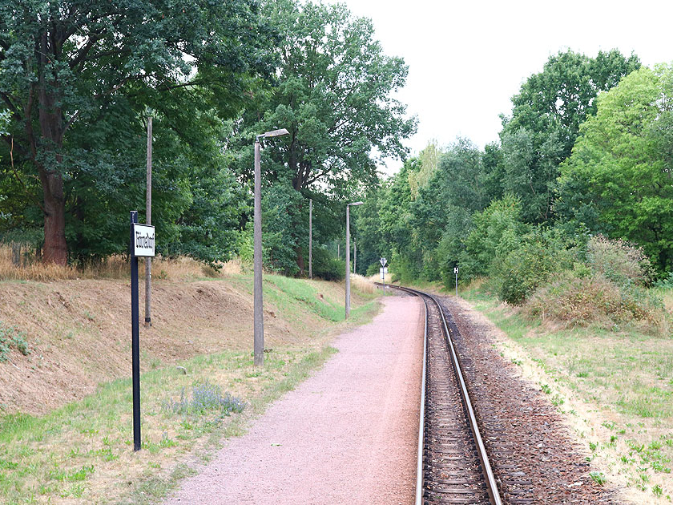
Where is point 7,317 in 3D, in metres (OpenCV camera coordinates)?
(-7.98, 1.57, 14.37)

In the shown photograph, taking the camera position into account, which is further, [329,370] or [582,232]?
[582,232]

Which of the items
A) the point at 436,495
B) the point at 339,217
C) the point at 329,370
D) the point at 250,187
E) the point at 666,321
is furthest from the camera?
the point at 339,217

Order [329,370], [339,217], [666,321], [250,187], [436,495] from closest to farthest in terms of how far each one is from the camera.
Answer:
[436,495] < [329,370] < [666,321] < [250,187] < [339,217]

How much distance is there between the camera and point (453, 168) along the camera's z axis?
59.0m

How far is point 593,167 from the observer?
4534 centimetres

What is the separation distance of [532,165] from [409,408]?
4298 centimetres

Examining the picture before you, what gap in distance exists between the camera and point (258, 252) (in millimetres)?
16593

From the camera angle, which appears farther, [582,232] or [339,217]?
[339,217]

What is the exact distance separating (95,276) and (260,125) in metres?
27.5

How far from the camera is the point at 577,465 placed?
8178mm

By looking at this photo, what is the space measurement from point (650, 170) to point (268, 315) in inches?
1268

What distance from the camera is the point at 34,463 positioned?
7.90 meters

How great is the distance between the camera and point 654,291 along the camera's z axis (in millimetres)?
25207

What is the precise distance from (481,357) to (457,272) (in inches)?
1571

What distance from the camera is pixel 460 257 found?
56.2 meters

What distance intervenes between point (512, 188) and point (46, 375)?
144 ft

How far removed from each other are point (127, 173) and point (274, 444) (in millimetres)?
13837

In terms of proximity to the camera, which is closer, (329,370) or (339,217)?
(329,370)

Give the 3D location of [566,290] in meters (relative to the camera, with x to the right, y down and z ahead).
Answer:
(9.39, 1.56, 23.76)

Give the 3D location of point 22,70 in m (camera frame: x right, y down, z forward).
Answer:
(-8.98, -5.21, 16.90)

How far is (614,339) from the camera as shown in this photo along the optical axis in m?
19.8

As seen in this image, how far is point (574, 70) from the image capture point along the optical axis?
55.4m
